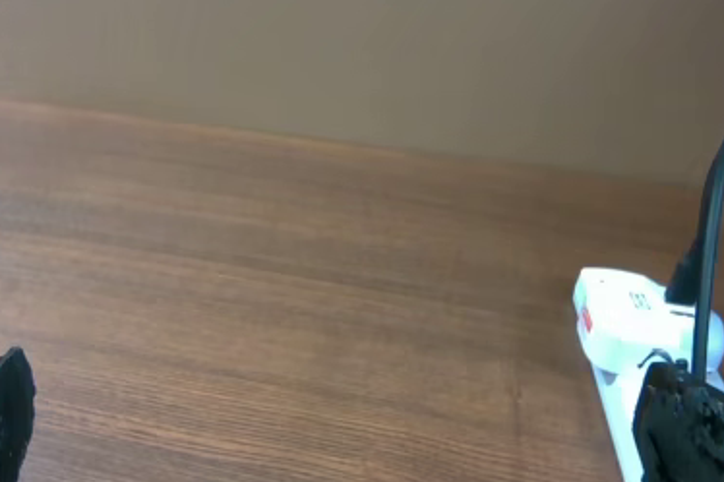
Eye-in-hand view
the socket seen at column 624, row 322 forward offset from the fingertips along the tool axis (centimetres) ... 19
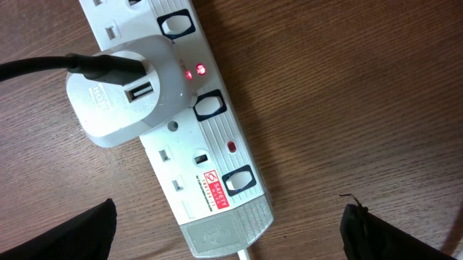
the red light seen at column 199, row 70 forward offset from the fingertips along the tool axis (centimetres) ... 8
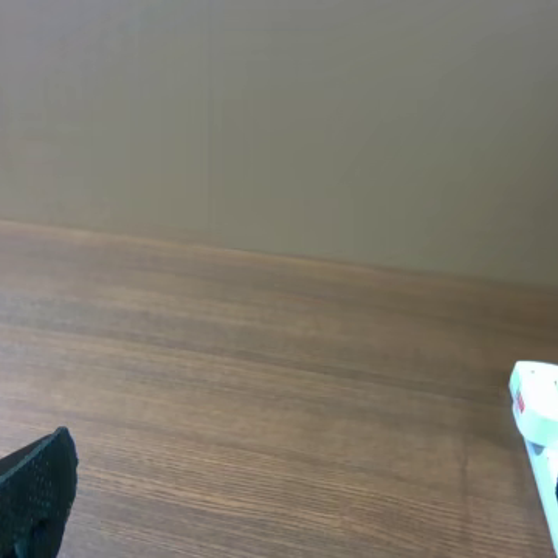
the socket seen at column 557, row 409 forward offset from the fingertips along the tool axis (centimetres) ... 19
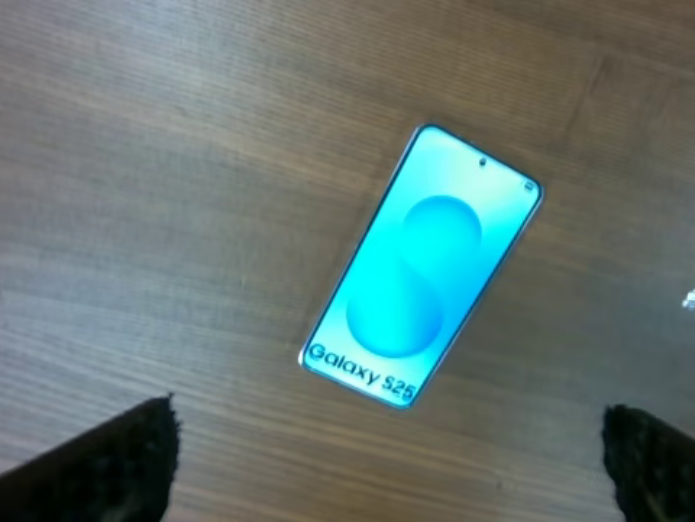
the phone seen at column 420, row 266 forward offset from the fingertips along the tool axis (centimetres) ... 15
